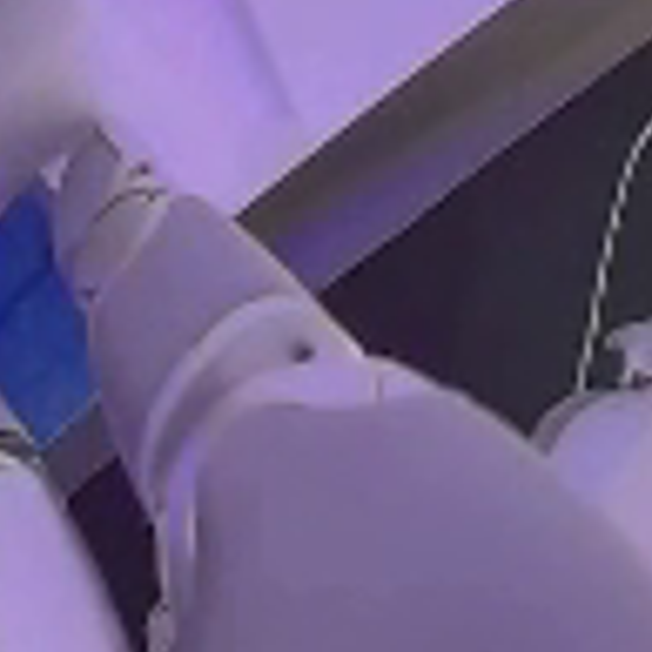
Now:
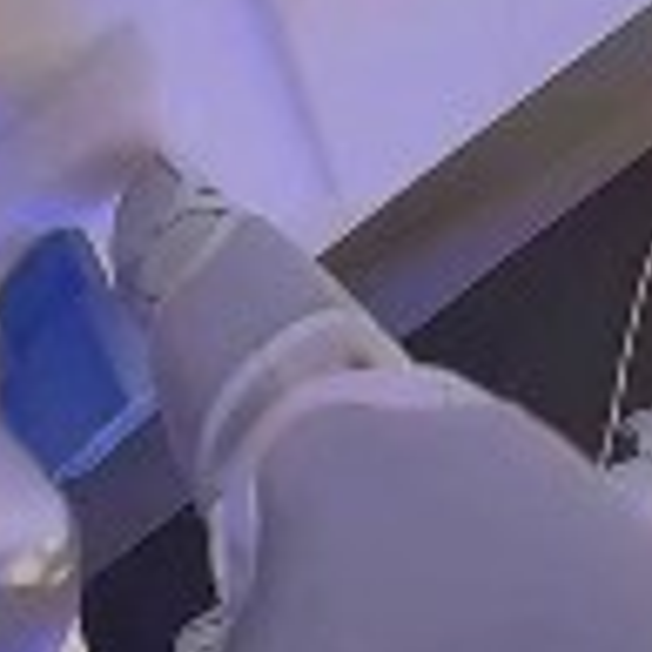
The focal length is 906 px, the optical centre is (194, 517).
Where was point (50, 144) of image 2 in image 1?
out of view
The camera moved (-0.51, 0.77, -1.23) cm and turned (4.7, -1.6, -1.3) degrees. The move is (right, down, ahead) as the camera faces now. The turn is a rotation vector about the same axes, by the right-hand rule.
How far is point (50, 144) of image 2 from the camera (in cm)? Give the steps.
Match in image 1: out of view, so can't triangulate
Estimated depth ≈ 11.9 cm
